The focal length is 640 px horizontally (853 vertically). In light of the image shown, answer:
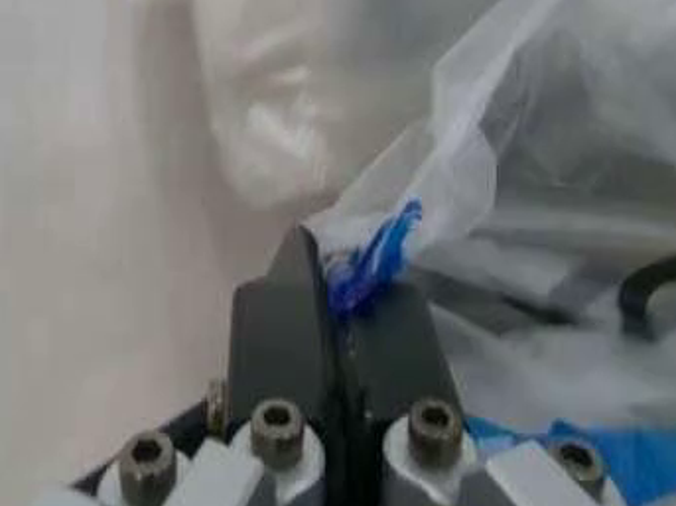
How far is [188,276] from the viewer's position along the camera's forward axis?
1.188ft

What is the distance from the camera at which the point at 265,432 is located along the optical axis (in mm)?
91

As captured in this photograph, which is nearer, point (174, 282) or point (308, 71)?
point (308, 71)

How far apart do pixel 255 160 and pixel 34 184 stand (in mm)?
106

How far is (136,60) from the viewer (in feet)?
0.934

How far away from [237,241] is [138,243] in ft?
0.188

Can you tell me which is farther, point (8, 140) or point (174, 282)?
point (174, 282)

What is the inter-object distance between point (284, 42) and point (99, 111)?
0.315 ft

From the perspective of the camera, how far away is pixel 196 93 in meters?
0.290

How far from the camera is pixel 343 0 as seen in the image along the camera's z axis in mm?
256

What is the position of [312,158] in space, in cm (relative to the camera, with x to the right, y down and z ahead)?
(-1.3, -3.2, 28.7)

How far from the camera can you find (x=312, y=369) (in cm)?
10.7

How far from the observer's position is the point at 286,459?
92 mm

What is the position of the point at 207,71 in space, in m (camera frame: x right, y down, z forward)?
(-0.057, -0.059, 0.270)

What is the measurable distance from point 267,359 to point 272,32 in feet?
0.570

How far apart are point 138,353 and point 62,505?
30.1 centimetres

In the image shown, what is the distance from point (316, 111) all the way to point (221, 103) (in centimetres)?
4.1

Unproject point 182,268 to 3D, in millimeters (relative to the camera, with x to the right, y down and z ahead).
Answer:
(-90, 7, 358)

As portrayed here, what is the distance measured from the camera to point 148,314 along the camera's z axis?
1.175ft

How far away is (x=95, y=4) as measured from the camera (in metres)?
0.271
